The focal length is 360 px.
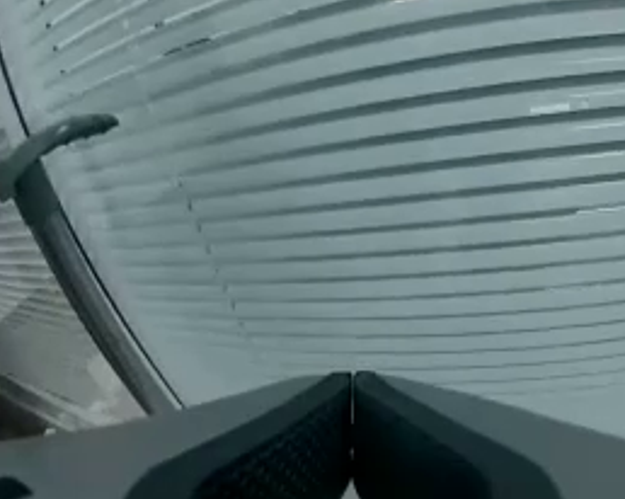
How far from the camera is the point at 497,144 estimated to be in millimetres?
204

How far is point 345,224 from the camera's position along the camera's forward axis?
272 mm

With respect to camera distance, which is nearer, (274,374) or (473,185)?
(473,185)

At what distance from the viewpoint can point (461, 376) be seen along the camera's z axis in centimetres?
32.9

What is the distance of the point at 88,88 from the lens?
0.894ft

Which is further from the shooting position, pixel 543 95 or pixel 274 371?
pixel 274 371

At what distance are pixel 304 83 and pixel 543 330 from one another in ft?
0.901

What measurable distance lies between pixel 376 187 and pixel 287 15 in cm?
12.8

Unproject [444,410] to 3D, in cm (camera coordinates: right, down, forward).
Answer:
(3.1, 4.0, 8.4)

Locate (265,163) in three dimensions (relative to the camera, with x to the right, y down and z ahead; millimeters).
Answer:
(-35, -63, 264)

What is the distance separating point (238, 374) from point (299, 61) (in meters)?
0.354

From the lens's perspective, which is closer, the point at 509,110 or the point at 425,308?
the point at 509,110

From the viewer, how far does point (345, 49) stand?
0.200 meters

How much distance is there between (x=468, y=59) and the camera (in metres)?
0.182

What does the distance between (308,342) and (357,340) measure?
50 mm

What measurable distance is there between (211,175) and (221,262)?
8.7 centimetres

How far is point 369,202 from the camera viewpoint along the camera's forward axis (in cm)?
25.6

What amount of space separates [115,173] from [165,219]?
0.064m

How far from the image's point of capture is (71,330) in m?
0.539

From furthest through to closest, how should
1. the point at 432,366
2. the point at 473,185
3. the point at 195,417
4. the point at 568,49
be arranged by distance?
the point at 432,366 → the point at 473,185 → the point at 568,49 → the point at 195,417

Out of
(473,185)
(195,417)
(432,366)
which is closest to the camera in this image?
(195,417)

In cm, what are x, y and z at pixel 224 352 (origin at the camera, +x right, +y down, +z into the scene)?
(-10.1, 11.7, 41.5)

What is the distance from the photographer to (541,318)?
0.267 meters
